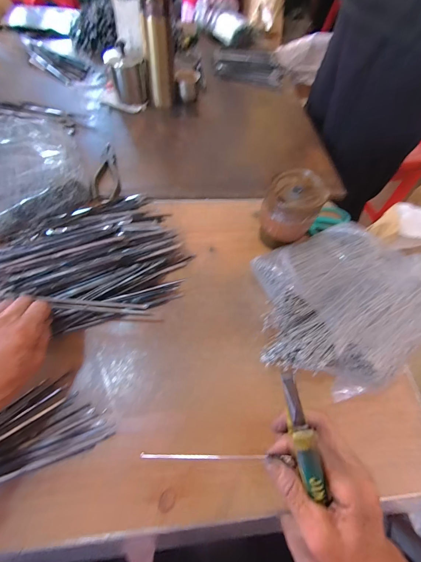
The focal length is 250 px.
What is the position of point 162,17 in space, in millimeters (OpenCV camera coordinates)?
(-98, -535, 503)

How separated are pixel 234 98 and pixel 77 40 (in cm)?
51.9

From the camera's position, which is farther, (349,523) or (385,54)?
(385,54)

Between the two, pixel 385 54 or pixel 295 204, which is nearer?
pixel 295 204

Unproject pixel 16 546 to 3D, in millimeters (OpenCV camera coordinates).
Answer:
(-192, 262, 245)

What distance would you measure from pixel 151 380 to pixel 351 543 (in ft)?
0.79

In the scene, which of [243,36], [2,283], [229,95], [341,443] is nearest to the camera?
[341,443]

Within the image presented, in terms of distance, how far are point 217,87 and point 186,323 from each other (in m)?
0.68

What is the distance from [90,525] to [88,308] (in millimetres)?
235

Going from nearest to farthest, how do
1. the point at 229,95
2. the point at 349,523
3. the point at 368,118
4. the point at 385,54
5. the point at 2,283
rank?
the point at 349,523 → the point at 2,283 → the point at 385,54 → the point at 368,118 → the point at 229,95

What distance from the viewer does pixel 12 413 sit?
294 mm

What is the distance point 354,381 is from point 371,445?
0.09 meters

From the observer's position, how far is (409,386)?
34.4cm

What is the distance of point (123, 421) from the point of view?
0.30 metres

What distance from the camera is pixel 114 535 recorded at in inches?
10.09

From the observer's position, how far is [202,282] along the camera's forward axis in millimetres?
405

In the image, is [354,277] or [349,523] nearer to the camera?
[349,523]

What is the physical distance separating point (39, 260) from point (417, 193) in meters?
1.77

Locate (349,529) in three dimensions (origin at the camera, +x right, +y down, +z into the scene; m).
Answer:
(0.102, 0.181, 0.181)

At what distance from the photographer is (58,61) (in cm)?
67.0

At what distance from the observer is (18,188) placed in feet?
1.29

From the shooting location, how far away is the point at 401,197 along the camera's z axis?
1018mm

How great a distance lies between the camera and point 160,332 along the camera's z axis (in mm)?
357
